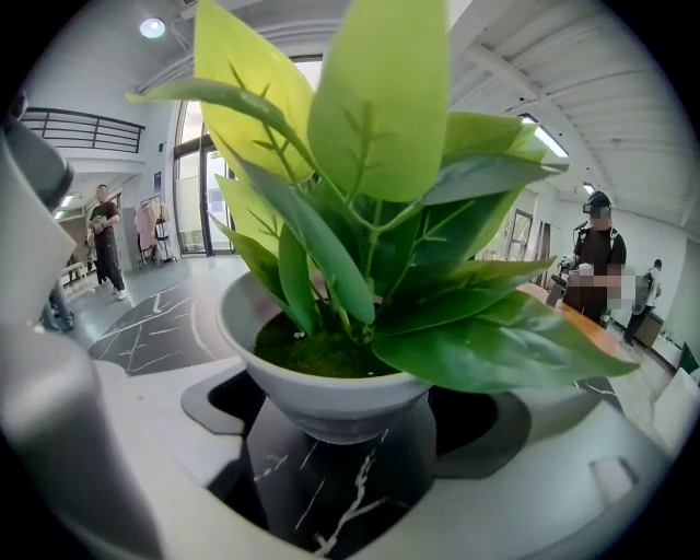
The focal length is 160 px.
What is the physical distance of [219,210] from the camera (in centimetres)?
283.4

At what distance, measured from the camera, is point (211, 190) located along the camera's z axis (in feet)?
8.736

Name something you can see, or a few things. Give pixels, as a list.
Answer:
- white pot [329, 384]

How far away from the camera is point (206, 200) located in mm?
2711
